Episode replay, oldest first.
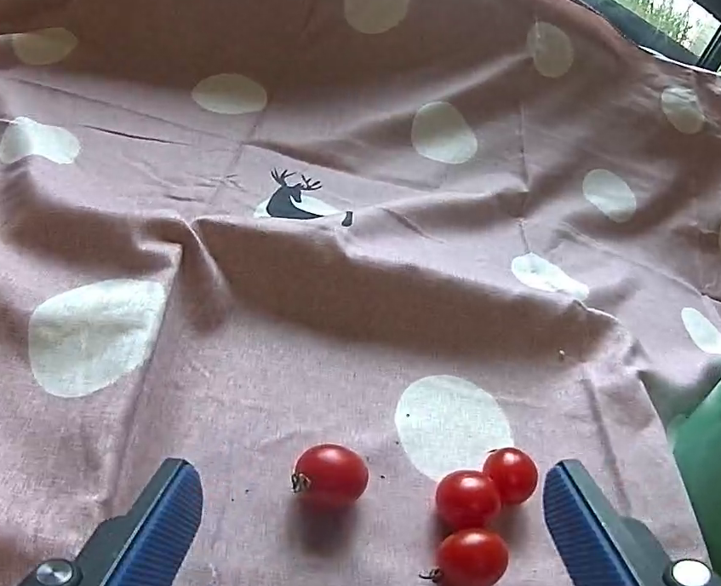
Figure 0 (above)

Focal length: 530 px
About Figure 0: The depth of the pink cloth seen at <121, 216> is 0.242 m.
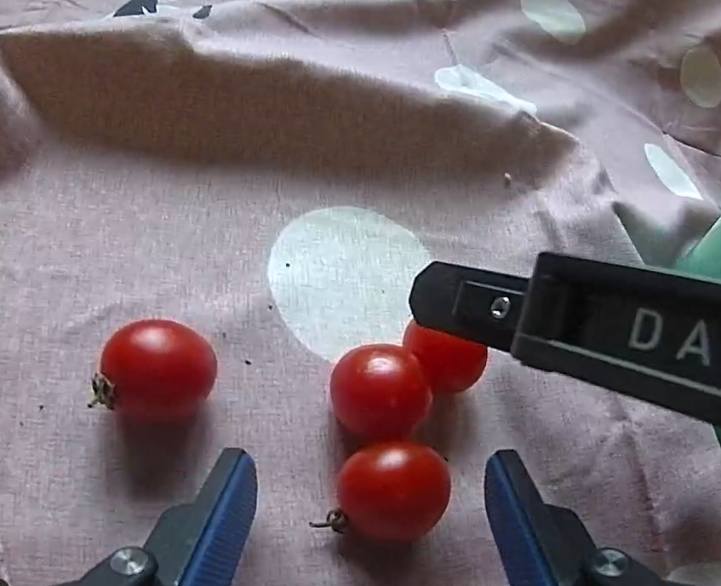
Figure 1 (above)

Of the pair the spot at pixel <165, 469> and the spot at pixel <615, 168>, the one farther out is the spot at pixel <615, 168>.
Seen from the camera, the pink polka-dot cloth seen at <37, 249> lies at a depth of 0.144 m.
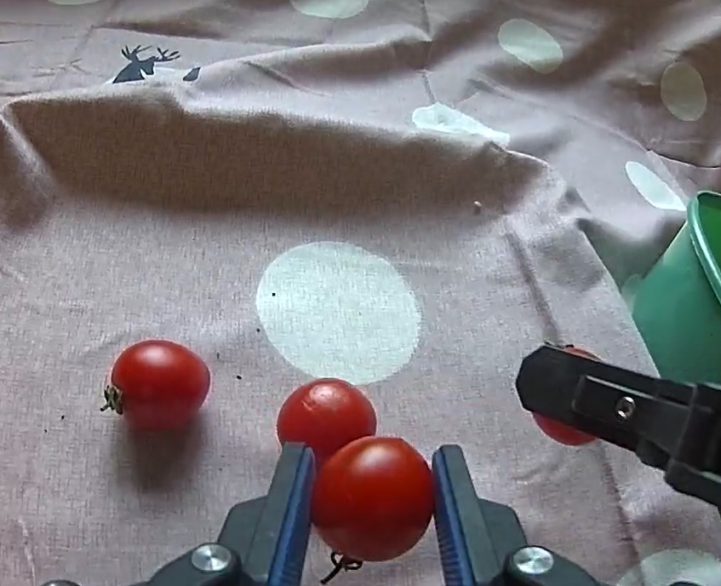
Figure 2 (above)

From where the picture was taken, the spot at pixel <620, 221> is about 0.307 m away.
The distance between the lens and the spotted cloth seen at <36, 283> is 0.171 m.
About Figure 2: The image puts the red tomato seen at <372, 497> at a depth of 0.106 m.
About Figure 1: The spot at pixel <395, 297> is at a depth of 0.188 m.
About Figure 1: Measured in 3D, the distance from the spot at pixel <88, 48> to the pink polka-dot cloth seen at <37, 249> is 0.080 m.
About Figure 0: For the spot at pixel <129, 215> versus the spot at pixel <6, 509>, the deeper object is the spot at pixel <129, 215>.
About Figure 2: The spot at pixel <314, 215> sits 0.236 m from the camera.
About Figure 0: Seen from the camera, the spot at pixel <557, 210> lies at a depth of 0.472 m.
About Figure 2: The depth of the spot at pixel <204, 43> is 0.312 m.
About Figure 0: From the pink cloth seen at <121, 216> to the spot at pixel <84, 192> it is 0.060 m.
